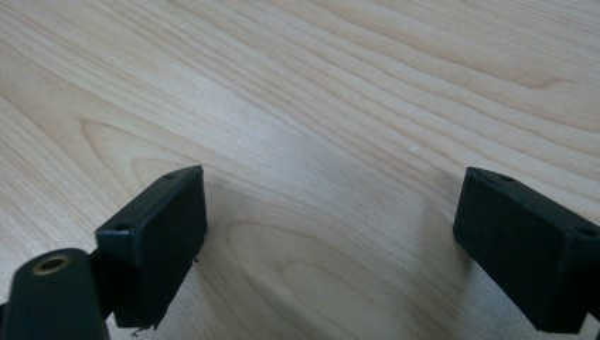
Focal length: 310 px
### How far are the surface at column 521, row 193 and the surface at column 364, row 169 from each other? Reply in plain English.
Close to 5.0 cm.

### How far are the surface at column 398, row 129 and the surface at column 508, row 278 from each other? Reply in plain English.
Close to 6.5 cm.

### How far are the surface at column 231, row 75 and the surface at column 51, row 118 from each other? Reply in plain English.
Close to 7.4 cm.

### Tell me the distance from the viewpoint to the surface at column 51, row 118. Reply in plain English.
It's 12.3 cm away.

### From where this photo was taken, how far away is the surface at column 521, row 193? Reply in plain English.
Estimated at 7.0 cm.

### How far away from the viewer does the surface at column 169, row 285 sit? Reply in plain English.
The surface at column 169, row 285 sits about 7.0 cm away.

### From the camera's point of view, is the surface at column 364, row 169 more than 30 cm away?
no

